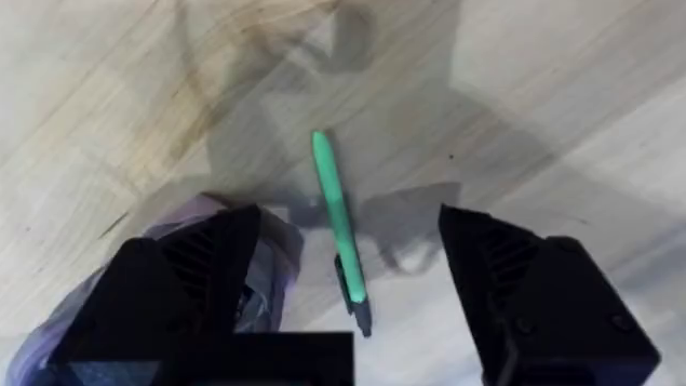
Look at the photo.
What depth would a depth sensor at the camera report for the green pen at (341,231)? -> roughly 23.4 centimetres
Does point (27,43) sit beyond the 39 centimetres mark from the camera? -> no
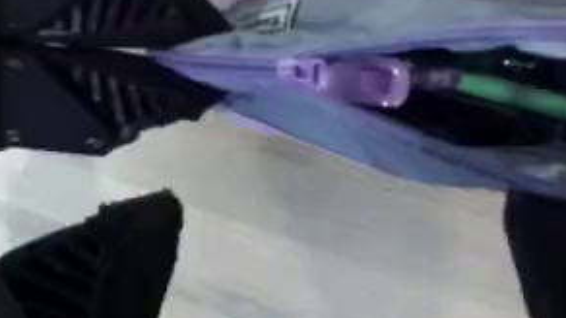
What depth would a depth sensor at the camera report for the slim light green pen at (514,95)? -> roughly 27.9 centimetres
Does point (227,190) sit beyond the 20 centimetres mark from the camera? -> yes
